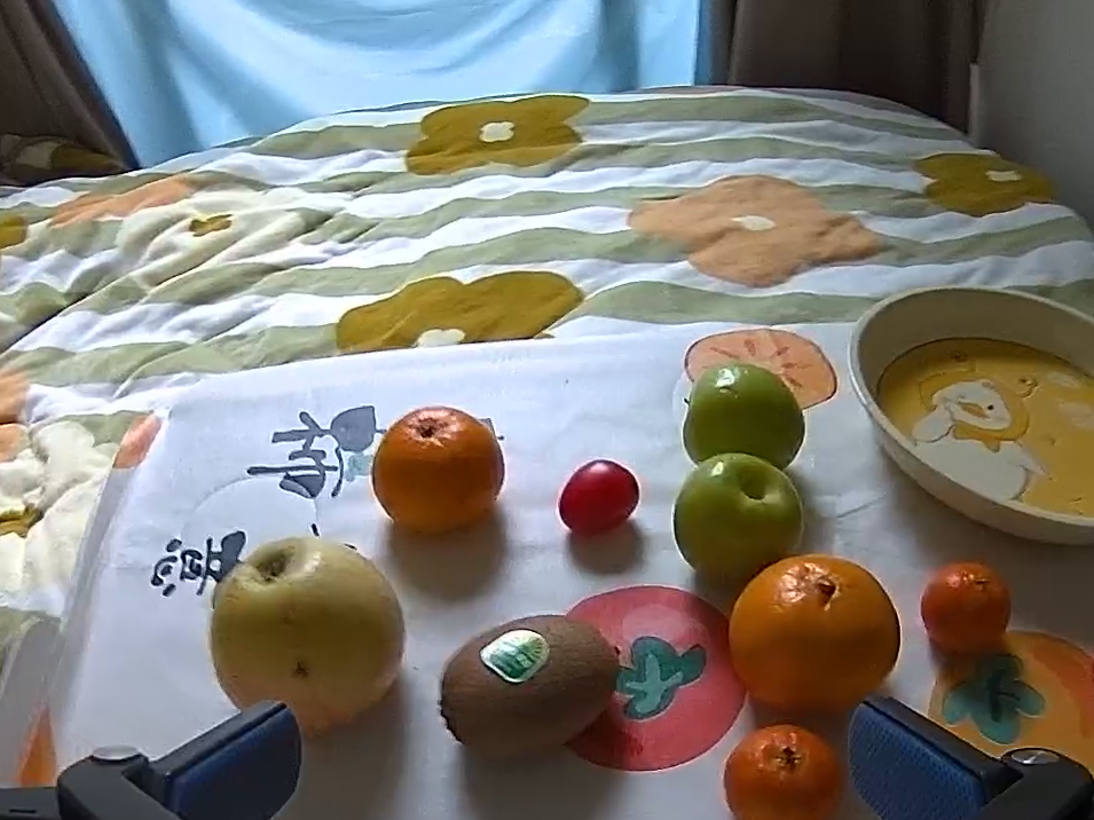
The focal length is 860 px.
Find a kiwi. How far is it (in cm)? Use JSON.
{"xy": [528, 683], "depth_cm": 27.8}
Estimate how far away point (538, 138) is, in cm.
117.6
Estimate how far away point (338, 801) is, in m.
0.286
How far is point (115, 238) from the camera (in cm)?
101.8
